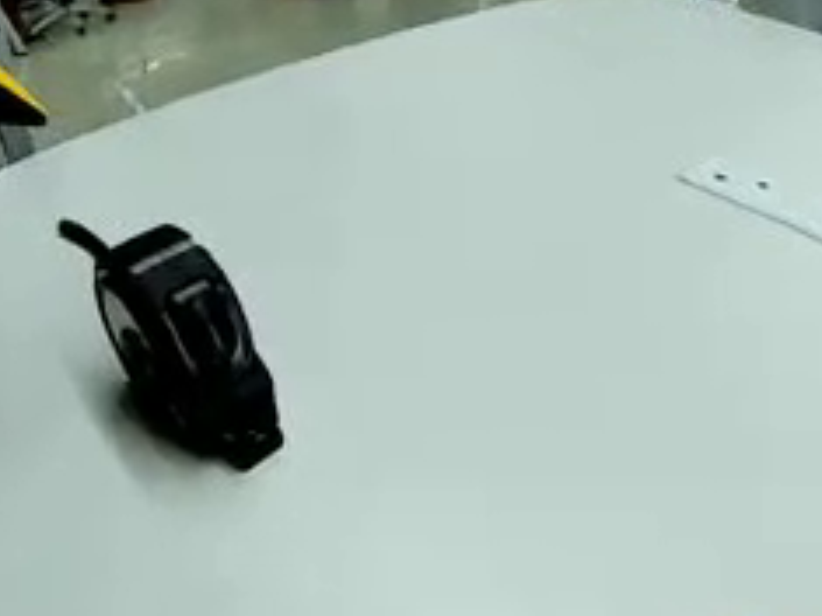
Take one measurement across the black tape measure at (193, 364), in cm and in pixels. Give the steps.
True size ≈ 10.9 cm
Opposite edges: (136, 238), (240, 467)
Size in the image = sqrt((240 - 136)^2 + (467 - 238)^2) = 252 px
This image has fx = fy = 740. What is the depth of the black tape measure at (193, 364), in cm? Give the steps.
Distance = focal length * true size / size in the image = 740 * 10.9 / 252 = 32.0 cm
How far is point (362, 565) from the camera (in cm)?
27.1
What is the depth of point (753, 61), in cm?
75.1
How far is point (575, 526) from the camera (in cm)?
27.6
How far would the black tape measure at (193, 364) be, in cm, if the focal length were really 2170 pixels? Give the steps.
Distance = focal length * true size / size in the image = 2170 * 10.9 / 252 = 93.9 cm
